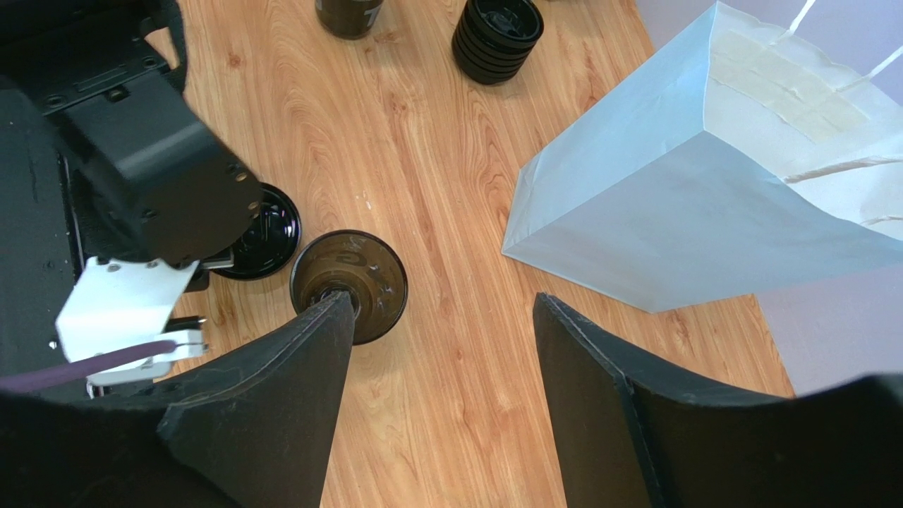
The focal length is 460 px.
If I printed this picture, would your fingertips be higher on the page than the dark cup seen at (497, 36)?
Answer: no
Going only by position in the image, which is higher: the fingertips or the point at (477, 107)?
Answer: the point at (477, 107)
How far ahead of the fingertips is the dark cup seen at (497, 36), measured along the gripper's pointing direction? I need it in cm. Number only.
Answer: 39.6
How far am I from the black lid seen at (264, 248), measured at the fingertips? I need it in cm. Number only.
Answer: 30.1
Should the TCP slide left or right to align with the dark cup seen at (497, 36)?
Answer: right
